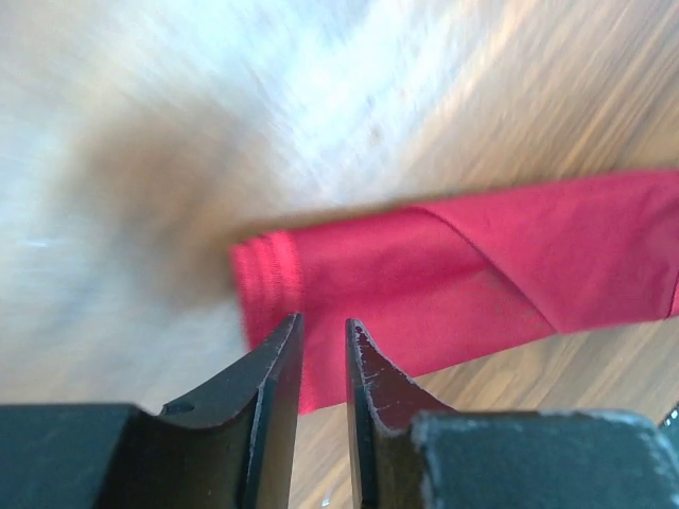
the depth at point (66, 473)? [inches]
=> Approximately 1.2 inches
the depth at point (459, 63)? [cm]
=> Approximately 16.6 centimeters
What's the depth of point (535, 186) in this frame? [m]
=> Approximately 0.193 meters
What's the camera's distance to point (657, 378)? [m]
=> Approximately 0.291 meters
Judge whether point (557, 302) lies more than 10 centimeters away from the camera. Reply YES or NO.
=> YES
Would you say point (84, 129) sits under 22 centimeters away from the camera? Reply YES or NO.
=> YES
